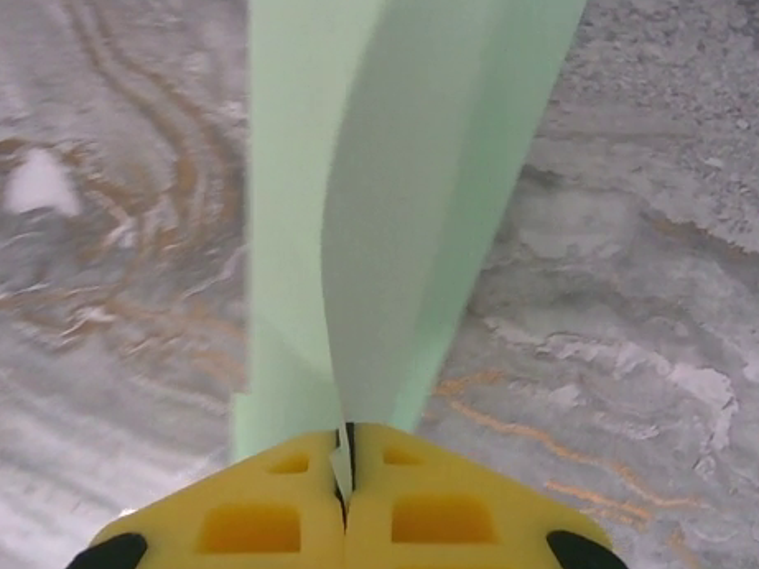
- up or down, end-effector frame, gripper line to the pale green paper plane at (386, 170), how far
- Looks like 0.7in up.
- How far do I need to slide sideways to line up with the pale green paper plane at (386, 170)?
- Roughly 0.4in right for the pale green paper plane at (386, 170).
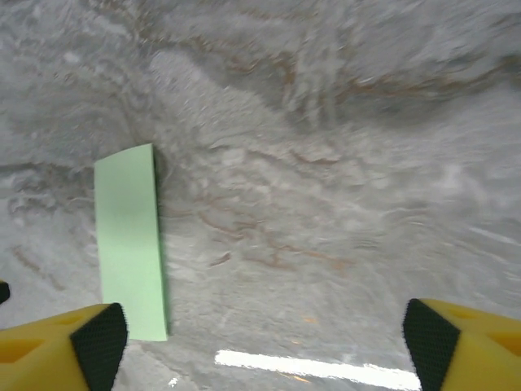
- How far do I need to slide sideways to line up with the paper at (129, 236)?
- Roughly 5.5in left for the paper at (129, 236).
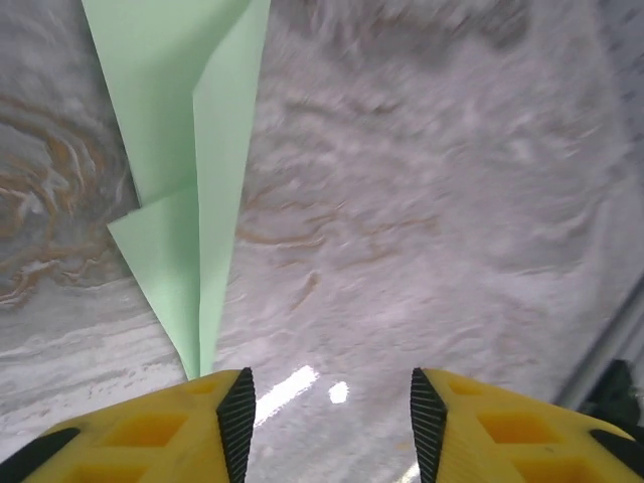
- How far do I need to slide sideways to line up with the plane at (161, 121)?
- Roughly 3.0in left for the plane at (161, 121).
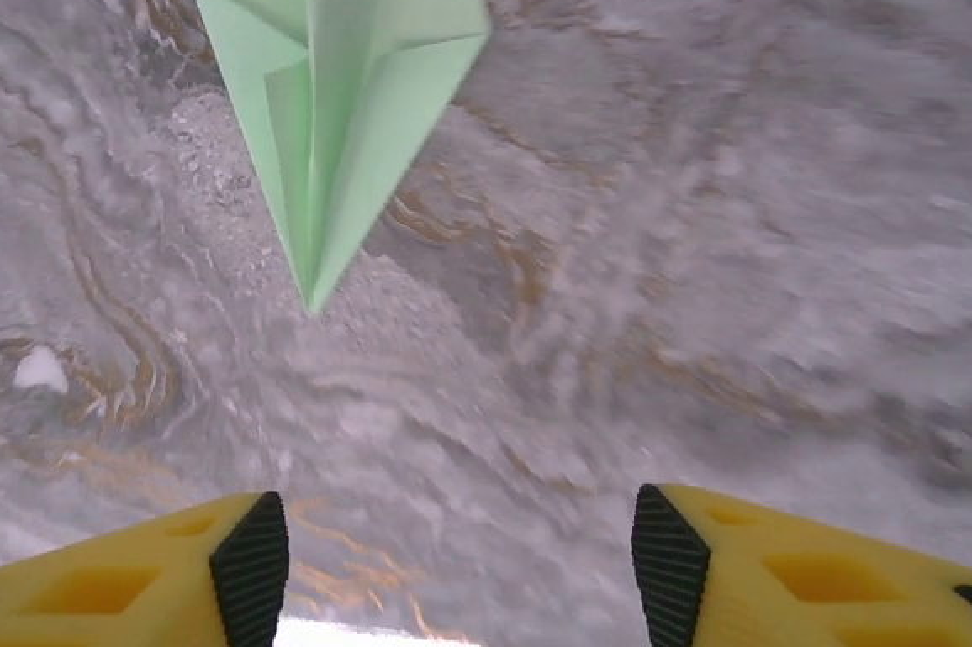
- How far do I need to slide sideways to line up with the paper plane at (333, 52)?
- Roughly 1.9in left for the paper plane at (333, 52).
